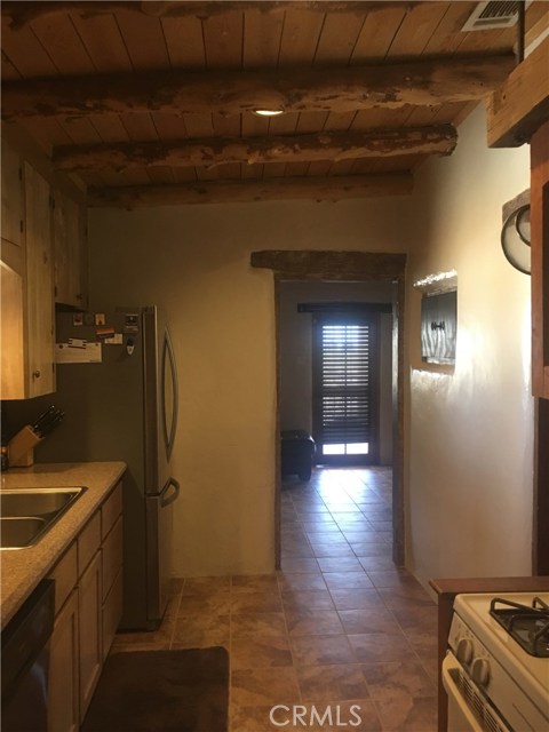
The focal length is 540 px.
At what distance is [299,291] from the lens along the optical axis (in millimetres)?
6730

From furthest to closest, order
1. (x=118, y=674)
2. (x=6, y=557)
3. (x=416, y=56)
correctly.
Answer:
(x=118, y=674) > (x=416, y=56) > (x=6, y=557)

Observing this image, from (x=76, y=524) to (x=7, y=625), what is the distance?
0.58m

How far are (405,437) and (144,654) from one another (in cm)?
209

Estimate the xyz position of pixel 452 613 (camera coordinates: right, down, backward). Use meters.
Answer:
(0.53, 0.74, -1.61)

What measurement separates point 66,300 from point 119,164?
2.69 ft

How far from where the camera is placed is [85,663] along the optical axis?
85.0 inches

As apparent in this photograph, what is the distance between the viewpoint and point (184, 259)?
3.63 metres

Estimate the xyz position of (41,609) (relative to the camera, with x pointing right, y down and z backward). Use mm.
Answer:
(-700, 731, -1616)

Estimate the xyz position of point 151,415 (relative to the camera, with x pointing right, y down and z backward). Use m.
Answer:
(-0.67, 0.27, -2.93)

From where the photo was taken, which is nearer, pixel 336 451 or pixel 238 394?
pixel 238 394

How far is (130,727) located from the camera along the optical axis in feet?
7.20

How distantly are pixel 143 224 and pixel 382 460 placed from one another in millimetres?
4604

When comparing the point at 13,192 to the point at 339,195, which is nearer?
the point at 13,192

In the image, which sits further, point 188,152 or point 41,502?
point 188,152

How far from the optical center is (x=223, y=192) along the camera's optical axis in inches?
140

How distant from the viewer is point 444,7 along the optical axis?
1.76 m

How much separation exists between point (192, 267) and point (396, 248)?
1.40 meters

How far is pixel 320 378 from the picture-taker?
22.7 feet

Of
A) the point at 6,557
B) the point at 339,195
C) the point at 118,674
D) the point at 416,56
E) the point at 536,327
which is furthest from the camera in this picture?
the point at 339,195

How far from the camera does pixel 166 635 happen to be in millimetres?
2902

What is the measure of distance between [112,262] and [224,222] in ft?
2.63

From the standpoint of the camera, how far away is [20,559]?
1.69 metres
